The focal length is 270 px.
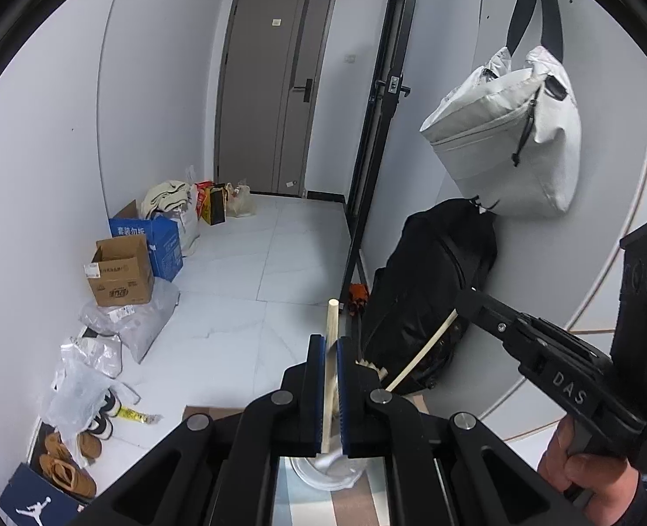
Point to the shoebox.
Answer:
[36, 508]

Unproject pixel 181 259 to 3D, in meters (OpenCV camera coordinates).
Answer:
(-0.772, -0.029, 1.322)

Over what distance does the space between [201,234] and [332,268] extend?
0.896m

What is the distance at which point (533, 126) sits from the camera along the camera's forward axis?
0.203 meters

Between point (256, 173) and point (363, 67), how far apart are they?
135.4 cm

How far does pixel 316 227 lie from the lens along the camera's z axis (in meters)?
1.973

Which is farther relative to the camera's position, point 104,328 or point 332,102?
point 332,102

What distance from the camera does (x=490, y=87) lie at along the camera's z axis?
209 millimetres

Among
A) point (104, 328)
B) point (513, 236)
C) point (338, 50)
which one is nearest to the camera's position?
point (513, 236)

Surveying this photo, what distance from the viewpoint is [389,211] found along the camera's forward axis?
1.163 m

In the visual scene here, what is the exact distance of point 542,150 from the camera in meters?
0.225

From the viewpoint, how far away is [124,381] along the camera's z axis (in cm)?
72.7

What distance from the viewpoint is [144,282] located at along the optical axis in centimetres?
88.9

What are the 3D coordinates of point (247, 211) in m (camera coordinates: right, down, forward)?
(-0.578, -0.397, 1.971)

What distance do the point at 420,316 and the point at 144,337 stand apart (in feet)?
3.148

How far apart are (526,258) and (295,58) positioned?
7.389 ft

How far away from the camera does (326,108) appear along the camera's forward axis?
2.005 meters

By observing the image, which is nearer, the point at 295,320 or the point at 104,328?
the point at 104,328
